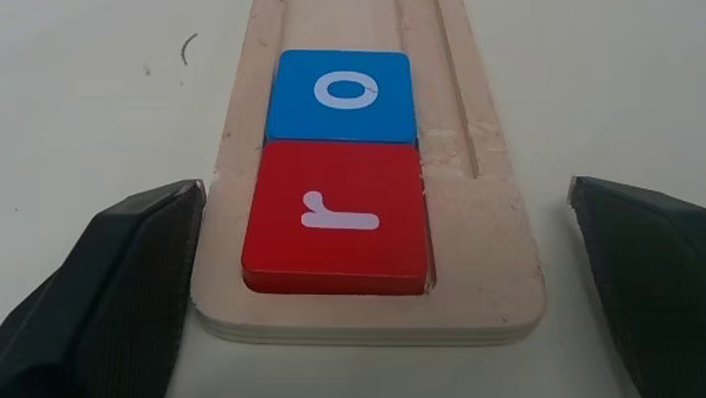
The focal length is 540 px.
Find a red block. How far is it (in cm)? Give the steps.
Pixel: (337, 208)
Opposite edges: (249, 216), (425, 219)
Size in the image = sqrt((425 - 249)**2 + (219 - 216)**2) = 176 px
Real size ~ 3.2 cm
Distance from the camera = focal length * real size / size in the image = 540 * 3.2 / 176 = 9.8 cm
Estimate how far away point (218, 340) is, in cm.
9.1
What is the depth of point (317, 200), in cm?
10.2
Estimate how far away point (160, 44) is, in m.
0.150
